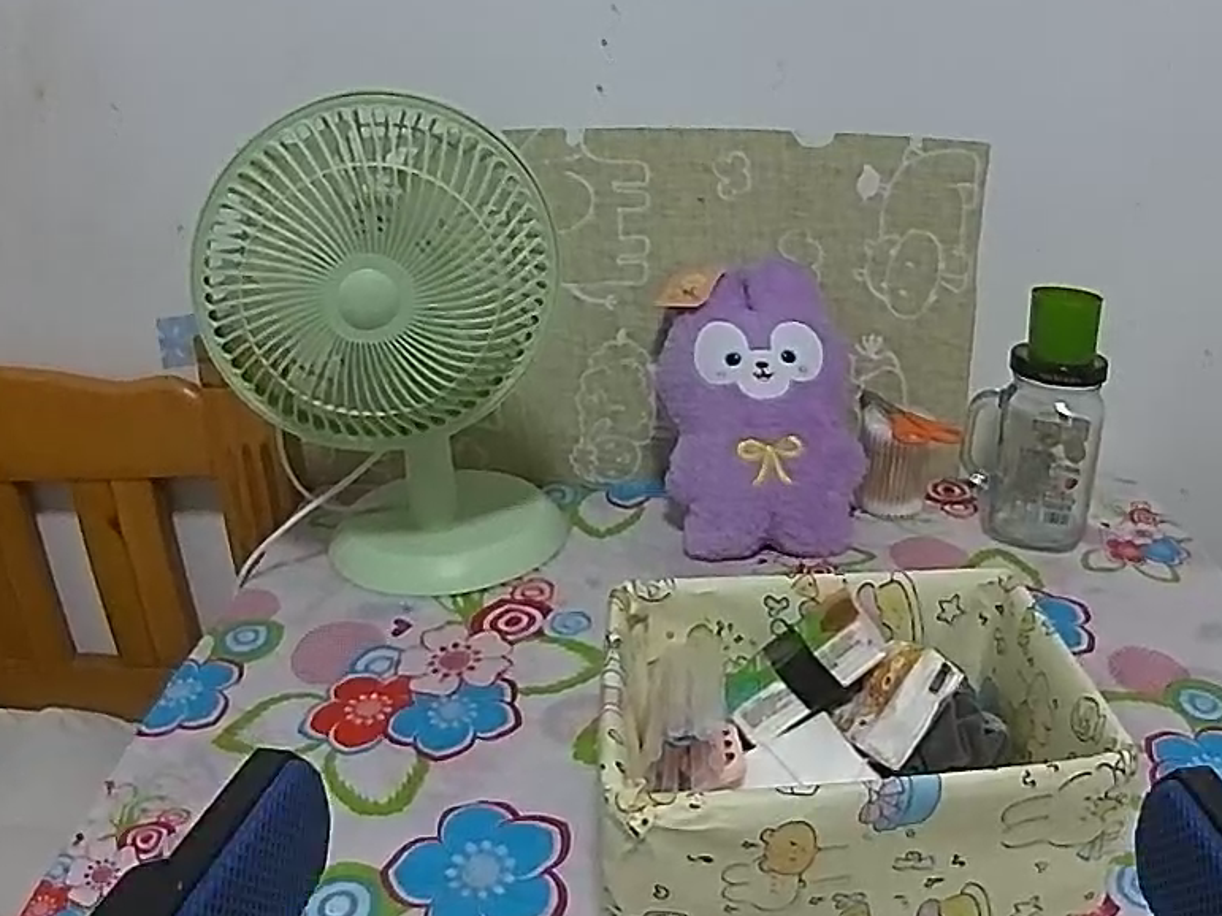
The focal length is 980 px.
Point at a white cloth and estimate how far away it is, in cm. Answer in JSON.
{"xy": [7, 785], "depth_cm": 51.0}
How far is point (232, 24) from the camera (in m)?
0.63
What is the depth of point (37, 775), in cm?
52.4
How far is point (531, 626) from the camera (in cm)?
59.1
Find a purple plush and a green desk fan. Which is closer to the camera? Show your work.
Purple plush: pixel (756, 363), depth ≈ 67.8 cm
Green desk fan: pixel (378, 248), depth ≈ 49.5 cm
Depths: 49.5 < 67.8
Closer to the camera: green desk fan
